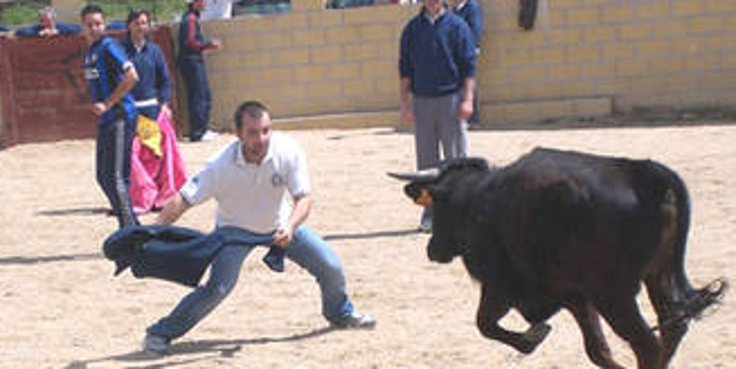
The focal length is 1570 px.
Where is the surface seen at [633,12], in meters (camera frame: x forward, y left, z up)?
(18.33, -3.08, 2.00)

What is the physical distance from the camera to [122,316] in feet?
29.5

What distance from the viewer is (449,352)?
24.9 ft

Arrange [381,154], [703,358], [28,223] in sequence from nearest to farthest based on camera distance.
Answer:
[703,358] → [28,223] → [381,154]

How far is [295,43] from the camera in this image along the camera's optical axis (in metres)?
19.0

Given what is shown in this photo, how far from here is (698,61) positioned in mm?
18177

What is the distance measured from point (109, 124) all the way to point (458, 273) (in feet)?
10.5

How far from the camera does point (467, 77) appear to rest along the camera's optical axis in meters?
11.0

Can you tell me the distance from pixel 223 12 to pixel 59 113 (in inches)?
105

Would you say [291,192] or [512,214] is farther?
[291,192]

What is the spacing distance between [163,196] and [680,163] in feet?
15.6

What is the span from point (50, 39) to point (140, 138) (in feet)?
22.7

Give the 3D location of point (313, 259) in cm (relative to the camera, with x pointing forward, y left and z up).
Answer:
(796, 27, -38)

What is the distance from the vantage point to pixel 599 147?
15.8 metres

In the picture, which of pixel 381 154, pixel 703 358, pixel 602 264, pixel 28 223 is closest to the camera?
pixel 602 264

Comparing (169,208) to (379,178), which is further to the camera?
(379,178)

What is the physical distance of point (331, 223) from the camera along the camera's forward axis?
12036 millimetres

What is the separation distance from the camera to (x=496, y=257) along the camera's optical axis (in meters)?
6.34

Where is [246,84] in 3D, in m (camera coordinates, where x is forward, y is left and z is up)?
(19.08, 1.48, 1.22)

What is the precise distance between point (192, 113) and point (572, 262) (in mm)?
12803

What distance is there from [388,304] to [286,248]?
120 cm

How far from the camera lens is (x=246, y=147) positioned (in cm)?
764

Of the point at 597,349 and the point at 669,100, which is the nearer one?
the point at 597,349
